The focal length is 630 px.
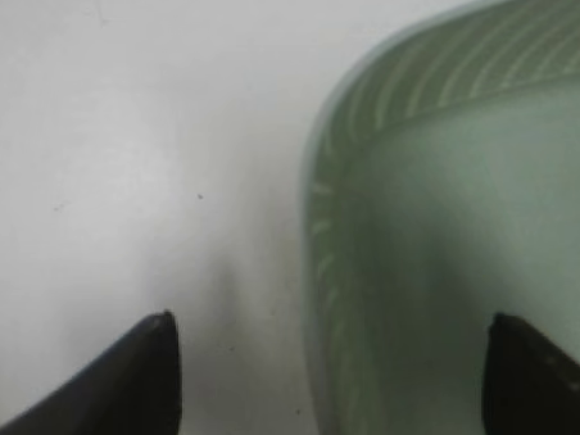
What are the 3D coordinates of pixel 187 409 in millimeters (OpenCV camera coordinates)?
(-30, 57, 191)

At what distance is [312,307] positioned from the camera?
0.637 feet

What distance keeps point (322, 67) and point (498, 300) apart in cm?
9.1

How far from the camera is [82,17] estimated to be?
0.609 ft

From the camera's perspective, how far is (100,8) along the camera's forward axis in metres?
0.186

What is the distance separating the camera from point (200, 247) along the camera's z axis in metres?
0.190

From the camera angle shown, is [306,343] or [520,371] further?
[306,343]

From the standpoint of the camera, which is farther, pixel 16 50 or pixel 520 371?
pixel 16 50

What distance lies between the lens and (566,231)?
19.9 centimetres

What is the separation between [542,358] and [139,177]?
0.128 metres

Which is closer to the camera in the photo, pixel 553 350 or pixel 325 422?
pixel 553 350

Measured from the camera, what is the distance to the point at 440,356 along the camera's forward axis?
19.5 cm

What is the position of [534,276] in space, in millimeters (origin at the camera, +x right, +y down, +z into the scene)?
(77, 19, 198)

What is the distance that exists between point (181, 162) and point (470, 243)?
9.2cm

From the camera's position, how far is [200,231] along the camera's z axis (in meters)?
0.190

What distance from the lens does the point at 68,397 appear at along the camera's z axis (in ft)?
0.293

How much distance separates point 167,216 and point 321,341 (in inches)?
2.37
